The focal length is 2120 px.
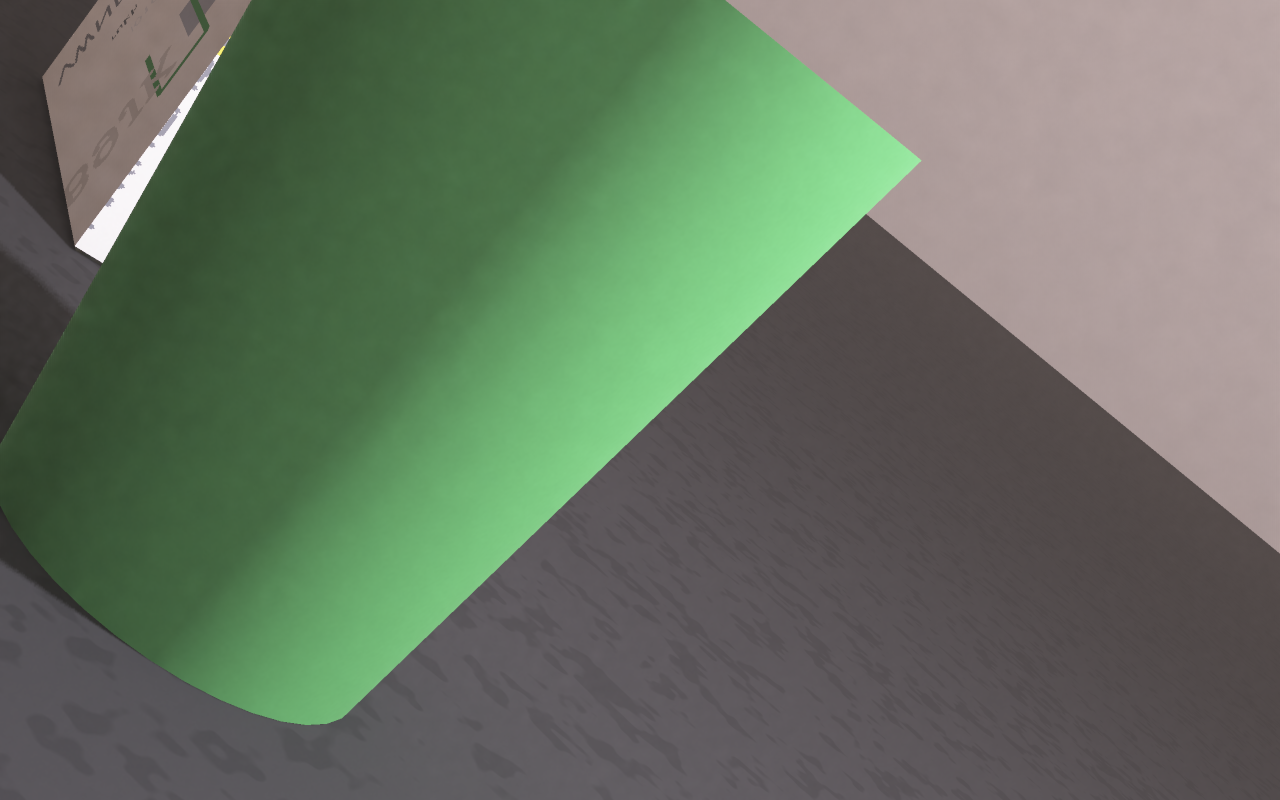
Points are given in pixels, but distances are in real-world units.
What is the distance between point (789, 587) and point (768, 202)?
0.297m

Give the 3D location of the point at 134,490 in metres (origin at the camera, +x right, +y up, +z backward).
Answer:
(-0.058, -0.010, -0.242)

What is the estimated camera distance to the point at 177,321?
23.9 centimetres

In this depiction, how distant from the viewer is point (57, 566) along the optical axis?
247 mm

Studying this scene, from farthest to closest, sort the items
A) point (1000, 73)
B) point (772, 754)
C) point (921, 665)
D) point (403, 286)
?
point (1000, 73) → point (921, 665) → point (772, 754) → point (403, 286)

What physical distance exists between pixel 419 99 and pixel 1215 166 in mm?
2784

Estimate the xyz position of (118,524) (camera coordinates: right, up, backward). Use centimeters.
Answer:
(-6.0, -1.4, -24.3)

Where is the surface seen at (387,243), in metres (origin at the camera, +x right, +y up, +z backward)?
(-0.027, 0.017, -0.229)

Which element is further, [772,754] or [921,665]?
[921,665]

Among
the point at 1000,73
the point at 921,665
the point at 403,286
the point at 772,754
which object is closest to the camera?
the point at 403,286

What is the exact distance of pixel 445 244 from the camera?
229mm

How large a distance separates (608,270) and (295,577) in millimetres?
51

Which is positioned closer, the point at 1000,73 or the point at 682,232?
the point at 682,232

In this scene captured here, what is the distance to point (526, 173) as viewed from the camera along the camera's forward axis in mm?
226

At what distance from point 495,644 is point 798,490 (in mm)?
324

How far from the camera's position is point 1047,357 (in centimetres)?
293.4

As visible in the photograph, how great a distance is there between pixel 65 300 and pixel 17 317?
2.1 centimetres

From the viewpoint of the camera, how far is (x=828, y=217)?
24.3cm

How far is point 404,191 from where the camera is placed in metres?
0.228

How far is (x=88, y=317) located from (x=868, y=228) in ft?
7.896

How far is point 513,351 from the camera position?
0.769ft

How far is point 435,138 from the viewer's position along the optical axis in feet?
0.741
